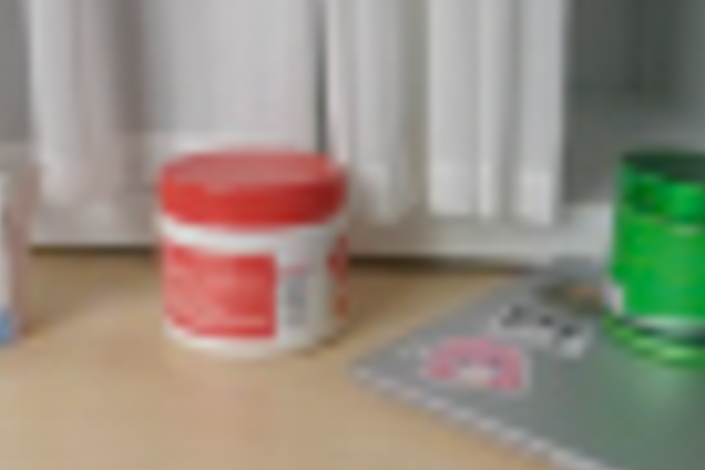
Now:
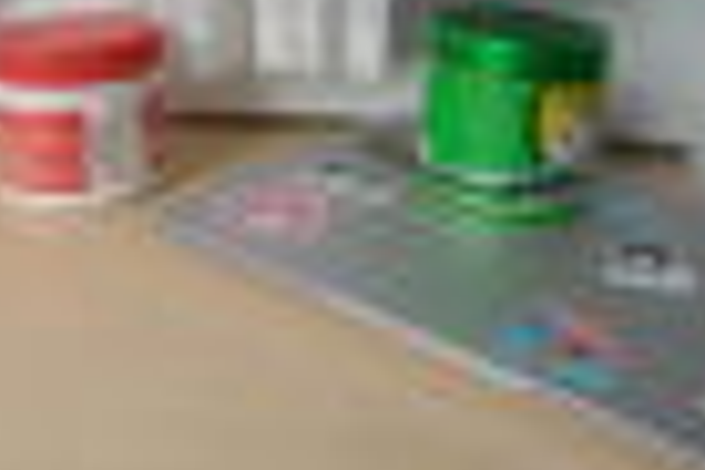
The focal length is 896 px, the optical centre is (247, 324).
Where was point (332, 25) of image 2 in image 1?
[505, 167]
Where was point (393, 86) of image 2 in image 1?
[563, 230]
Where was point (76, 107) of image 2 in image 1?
[265, 250]
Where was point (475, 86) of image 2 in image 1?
[668, 233]
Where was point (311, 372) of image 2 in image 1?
out of view
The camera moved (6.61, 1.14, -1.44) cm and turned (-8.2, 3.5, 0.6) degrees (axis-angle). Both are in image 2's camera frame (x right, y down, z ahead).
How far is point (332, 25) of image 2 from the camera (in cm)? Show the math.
In image 1: (505, 167)
Lens distortion: too large to triangulate
Depth: about 48.6 cm
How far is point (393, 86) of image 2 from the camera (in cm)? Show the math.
In image 1: (563, 230)
Lens distortion: too large to triangulate
Depth: about 51.6 cm
